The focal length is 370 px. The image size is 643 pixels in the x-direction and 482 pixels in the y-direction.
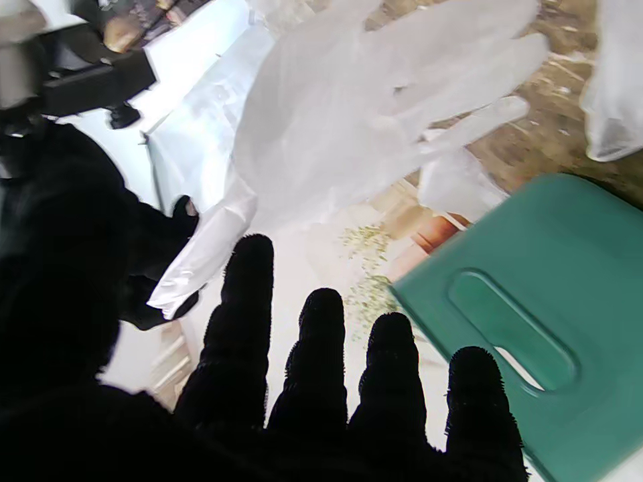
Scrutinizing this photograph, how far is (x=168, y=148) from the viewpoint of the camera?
2.25 meters

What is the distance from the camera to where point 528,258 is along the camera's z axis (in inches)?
9.28

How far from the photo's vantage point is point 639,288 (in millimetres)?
212

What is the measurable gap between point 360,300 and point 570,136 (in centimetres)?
53.4

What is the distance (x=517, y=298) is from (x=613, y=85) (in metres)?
0.12

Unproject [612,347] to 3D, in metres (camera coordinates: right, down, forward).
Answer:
(0.150, 0.056, 0.203)

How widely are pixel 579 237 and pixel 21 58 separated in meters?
0.31

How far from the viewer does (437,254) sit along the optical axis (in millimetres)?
270

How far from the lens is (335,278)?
798 millimetres

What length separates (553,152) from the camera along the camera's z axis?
0.27m

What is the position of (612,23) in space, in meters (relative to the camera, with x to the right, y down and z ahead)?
(0.118, -0.089, 0.161)

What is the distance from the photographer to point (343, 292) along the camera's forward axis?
0.77 metres

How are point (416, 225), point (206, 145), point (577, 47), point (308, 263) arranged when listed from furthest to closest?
point (206, 145) > point (308, 263) > point (416, 225) > point (577, 47)

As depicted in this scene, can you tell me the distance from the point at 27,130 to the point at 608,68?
266 mm

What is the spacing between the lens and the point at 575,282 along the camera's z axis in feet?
0.73

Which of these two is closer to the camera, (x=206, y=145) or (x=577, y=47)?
(x=577, y=47)

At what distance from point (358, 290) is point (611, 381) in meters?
0.56

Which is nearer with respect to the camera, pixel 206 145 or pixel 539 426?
pixel 539 426

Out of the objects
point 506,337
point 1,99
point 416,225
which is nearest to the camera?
point 1,99

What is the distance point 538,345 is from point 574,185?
11.2 centimetres

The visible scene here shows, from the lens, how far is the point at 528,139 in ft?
0.92

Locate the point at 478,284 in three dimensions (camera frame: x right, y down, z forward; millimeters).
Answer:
(96, 27, 237)

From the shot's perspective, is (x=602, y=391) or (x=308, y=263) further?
(x=308, y=263)
